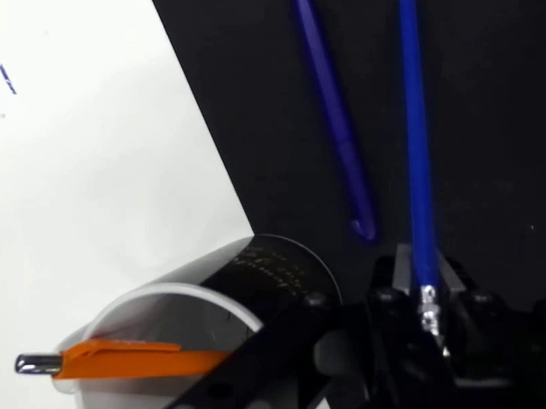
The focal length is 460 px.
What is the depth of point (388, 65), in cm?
23.2
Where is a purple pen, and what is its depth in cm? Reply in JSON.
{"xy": [326, 79], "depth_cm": 23.2}
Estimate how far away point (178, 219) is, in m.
0.266
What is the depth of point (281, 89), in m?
0.244
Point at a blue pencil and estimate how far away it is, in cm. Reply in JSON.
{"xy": [425, 260], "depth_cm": 15.0}
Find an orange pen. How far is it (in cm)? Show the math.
Pixel: (102, 358)
Edges: (121, 340), (122, 377)
Span in the image = √((122 - 121)² + (377 - 340)²) = 37 px
Actual span ≈ 1.4 cm
Depth = focal length · actual span / span in the image = 460 · 1.4 / 37 = 17.4 cm
